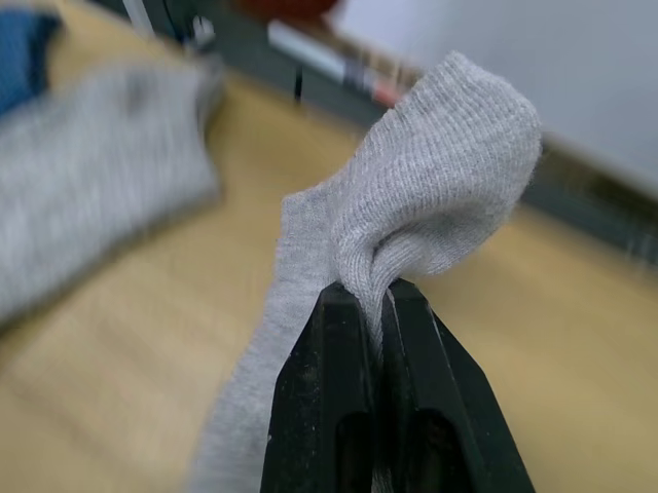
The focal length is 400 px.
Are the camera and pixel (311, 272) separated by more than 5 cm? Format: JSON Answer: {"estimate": true}
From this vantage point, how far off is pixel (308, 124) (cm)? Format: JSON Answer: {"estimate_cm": 21.2}
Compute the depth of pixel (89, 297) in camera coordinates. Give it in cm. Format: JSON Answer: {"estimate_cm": 16.9}
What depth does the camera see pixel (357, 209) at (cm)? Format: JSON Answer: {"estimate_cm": 8.9}
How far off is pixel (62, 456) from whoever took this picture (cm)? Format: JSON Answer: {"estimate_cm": 14.4}
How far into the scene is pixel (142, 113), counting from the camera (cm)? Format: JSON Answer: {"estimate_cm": 20.1}
